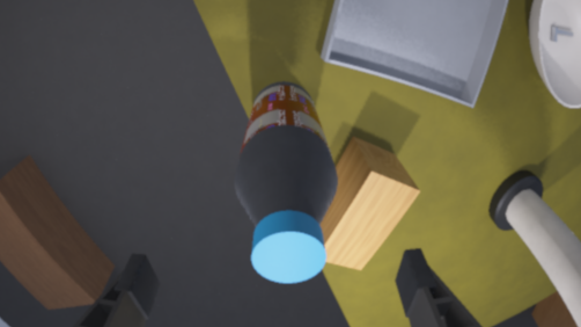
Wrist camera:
Measure the sideways offset of the bottle from the jaws. Reply in plain English. Probably 0.5 centimetres right.
Do I correct left or right to get aligned with the hex key? Reply in plain English. Right, judging by the image.
Distance the end effector must still advance to draw level with the bottle? Reply in plain English. It's 3.5 centimetres.
Estimate the camera's range to the hex key. Reply in plain English. The depth is 21.0 centimetres.
